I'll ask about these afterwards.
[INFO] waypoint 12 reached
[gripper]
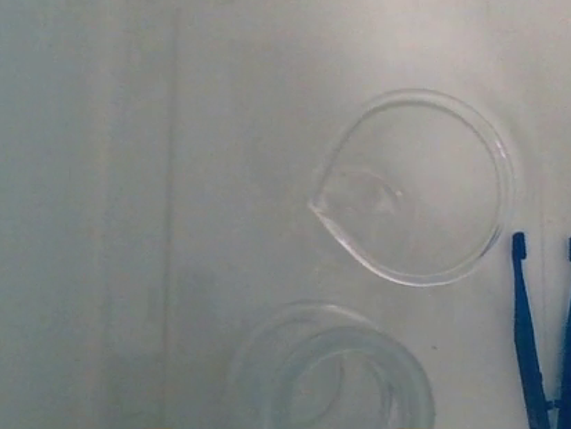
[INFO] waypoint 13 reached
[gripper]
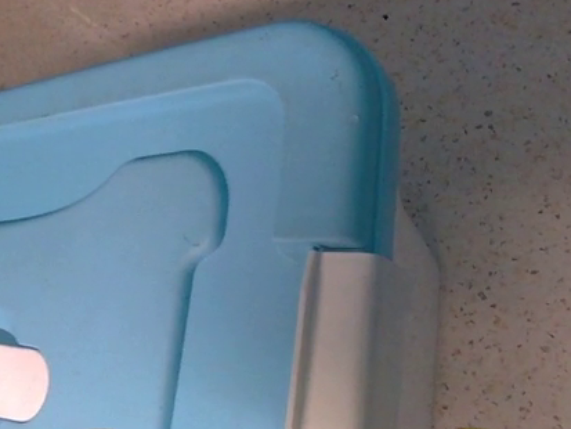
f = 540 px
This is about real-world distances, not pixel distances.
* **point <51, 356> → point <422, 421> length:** 18 cm
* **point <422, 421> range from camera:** 27 cm
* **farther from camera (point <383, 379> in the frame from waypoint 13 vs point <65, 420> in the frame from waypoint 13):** point <65, 420> in the frame from waypoint 13
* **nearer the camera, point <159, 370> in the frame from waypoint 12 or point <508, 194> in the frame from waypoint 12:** point <159, 370> in the frame from waypoint 12
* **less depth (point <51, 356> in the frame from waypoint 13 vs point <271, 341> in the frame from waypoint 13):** point <271, 341> in the frame from waypoint 13
